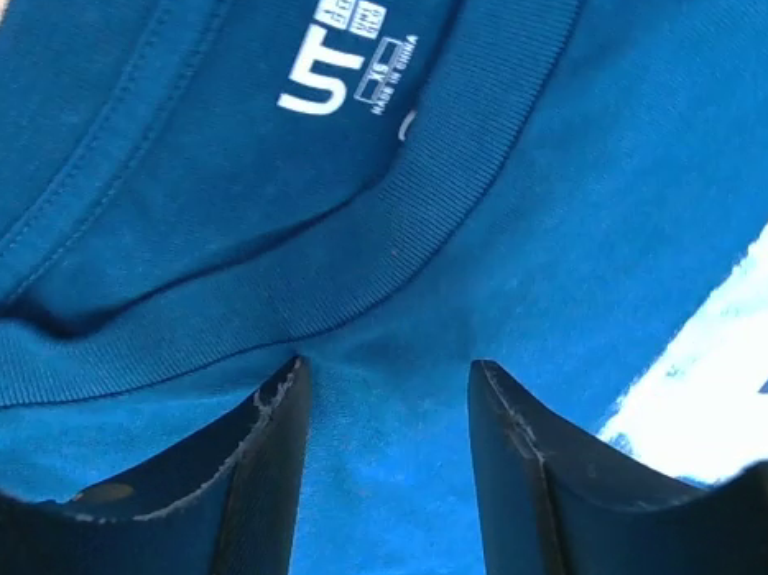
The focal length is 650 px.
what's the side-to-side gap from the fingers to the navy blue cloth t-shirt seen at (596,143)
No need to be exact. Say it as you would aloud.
Four centimetres right
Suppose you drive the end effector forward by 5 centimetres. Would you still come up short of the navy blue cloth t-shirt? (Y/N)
N
